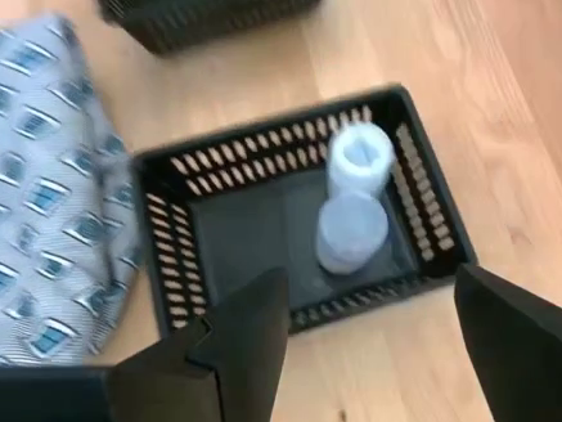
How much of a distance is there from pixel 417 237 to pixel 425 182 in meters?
0.039

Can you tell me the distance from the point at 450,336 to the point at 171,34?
0.260 metres

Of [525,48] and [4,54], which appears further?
[525,48]

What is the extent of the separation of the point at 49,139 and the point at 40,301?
3.36 inches

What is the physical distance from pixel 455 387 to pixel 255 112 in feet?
0.702

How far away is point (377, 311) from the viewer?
0.793ft

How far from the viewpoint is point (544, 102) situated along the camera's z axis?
0.270 m

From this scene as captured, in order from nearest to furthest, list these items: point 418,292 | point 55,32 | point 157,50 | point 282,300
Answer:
point 282,300, point 418,292, point 55,32, point 157,50

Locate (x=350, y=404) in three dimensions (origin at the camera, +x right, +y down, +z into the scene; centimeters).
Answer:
(3.9, 10.8, 22.8)

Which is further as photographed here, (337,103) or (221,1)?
(221,1)

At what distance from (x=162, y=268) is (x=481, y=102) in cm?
23.1

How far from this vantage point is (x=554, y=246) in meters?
0.240

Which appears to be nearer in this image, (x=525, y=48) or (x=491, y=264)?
(x=491, y=264)

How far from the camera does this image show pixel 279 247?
10.15 inches

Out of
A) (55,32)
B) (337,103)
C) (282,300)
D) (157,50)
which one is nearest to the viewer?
(282,300)

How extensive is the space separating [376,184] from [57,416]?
0.599 feet

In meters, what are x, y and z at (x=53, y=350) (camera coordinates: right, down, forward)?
(-0.111, 0.069, 0.220)

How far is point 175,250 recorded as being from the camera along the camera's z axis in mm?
235

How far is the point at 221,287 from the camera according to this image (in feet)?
0.833

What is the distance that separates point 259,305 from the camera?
0.266 ft

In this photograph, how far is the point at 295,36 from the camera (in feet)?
1.007

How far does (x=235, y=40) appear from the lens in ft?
1.017

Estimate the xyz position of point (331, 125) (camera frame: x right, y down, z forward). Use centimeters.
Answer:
(2.9, -4.9, 23.8)
